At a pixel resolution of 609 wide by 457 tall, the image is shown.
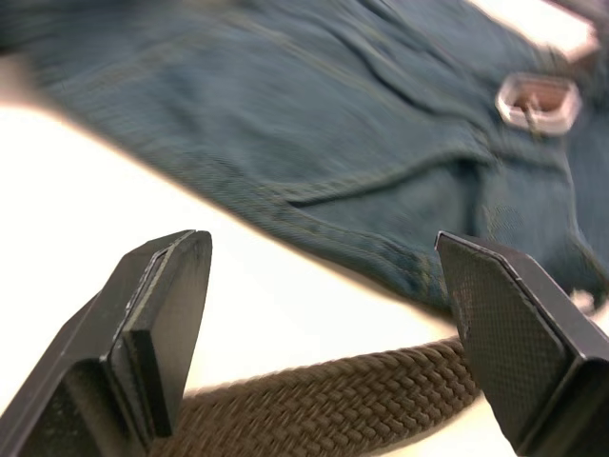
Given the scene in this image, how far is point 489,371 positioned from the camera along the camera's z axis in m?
0.07

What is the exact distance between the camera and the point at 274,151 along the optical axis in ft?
0.60

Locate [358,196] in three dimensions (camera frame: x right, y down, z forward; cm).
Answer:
(2.6, -1.5, 18.3)

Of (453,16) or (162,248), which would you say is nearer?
(162,248)

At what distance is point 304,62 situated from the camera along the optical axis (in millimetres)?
236

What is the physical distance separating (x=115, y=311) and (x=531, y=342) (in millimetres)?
69

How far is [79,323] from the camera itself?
60mm

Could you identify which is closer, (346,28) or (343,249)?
(343,249)

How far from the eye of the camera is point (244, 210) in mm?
163

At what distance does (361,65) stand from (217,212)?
159 mm

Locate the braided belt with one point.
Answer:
(333, 401)

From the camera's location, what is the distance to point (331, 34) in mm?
260

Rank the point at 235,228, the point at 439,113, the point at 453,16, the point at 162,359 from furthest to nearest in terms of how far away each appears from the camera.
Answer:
the point at 453,16 → the point at 439,113 → the point at 235,228 → the point at 162,359

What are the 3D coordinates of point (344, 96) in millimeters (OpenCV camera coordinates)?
(25, -80, 229)

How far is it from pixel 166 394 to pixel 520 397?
62mm

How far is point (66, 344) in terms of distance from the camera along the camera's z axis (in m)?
0.06

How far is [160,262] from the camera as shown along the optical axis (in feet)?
0.23

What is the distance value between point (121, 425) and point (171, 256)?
30mm
